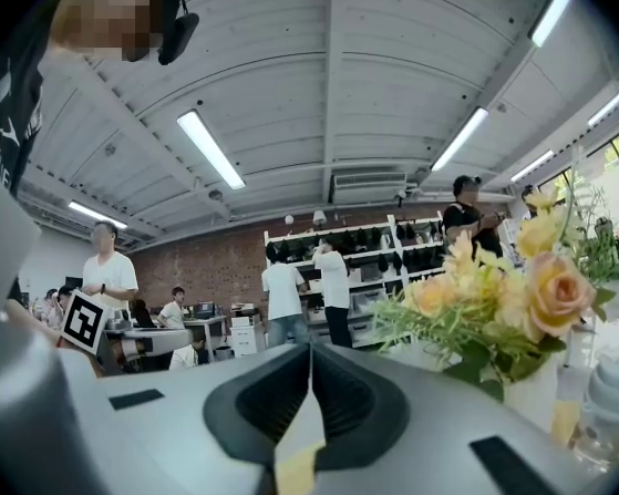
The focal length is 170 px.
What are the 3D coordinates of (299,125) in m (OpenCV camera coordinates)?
(-0.132, -1.529, 1.863)

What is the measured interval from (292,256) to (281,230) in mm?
1012

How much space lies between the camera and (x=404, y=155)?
8.030 feet

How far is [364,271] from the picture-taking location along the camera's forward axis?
236.8 centimetres

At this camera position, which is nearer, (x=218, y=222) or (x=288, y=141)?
(x=288, y=141)

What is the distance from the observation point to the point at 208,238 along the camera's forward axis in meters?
3.427

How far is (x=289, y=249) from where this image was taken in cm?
253.7

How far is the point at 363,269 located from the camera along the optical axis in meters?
2.378

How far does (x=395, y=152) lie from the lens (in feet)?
7.818

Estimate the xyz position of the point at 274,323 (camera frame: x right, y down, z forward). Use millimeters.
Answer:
(-419, 884, 1800)

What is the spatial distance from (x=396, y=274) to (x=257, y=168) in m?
2.717

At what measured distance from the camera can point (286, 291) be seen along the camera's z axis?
1868 millimetres

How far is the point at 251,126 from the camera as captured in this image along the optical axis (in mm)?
1769

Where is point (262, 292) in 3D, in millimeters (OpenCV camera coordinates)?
(-901, 866, 3075)

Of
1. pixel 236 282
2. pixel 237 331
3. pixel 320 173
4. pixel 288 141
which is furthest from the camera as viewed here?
pixel 236 282

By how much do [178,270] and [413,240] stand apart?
4839 mm

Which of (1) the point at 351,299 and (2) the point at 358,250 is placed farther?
(2) the point at 358,250

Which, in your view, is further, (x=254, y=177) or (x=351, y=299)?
(x=254, y=177)

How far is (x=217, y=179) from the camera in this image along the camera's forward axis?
252.6cm

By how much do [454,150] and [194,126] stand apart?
3081 mm

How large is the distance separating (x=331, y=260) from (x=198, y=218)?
3.364 m

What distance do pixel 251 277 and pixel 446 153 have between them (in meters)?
3.845

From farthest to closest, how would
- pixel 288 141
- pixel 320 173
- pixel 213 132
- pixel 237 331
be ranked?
pixel 320 173 → pixel 237 331 → pixel 288 141 → pixel 213 132
